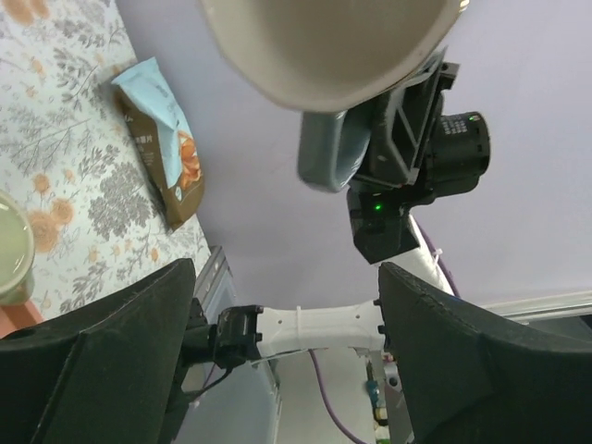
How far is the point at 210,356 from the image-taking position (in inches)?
22.82

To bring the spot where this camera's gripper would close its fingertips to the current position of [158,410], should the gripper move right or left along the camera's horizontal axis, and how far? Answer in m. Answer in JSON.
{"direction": "left", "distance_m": 0.039}

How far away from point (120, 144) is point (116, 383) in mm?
549

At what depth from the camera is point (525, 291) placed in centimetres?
83.7

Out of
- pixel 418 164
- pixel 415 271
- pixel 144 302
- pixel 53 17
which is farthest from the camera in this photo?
pixel 53 17

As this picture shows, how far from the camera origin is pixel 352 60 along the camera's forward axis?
118 mm

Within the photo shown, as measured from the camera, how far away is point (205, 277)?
0.76m

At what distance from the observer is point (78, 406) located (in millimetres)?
69

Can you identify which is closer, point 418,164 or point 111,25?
point 418,164

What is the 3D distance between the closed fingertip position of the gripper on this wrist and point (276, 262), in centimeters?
72.8

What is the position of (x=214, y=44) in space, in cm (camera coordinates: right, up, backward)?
(-14.0, 33.9, -67.6)

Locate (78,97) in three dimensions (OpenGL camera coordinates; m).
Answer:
(-0.285, 0.173, -0.485)

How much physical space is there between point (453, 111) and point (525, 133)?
0.484 ft

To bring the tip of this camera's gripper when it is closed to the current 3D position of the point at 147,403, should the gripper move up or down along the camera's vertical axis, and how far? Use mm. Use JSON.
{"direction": "down", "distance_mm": 32}

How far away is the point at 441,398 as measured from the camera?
88 millimetres

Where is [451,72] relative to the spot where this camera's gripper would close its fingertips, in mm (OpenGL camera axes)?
(110, 119, -89)

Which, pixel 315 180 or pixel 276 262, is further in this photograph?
pixel 276 262

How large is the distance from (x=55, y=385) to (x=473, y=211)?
82.1 centimetres

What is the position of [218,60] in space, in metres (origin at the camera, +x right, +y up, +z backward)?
(-0.133, 0.313, -0.686)

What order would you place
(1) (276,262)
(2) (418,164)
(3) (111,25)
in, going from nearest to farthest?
(2) (418,164) → (3) (111,25) → (1) (276,262)

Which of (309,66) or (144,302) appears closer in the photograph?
(144,302)

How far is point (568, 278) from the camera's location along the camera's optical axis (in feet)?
2.67

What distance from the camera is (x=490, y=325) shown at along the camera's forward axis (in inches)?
3.20

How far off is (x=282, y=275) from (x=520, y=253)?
0.54m

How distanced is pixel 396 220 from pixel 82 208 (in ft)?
1.25

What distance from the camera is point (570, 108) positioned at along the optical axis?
657 mm

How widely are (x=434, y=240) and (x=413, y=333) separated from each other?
2.435 ft
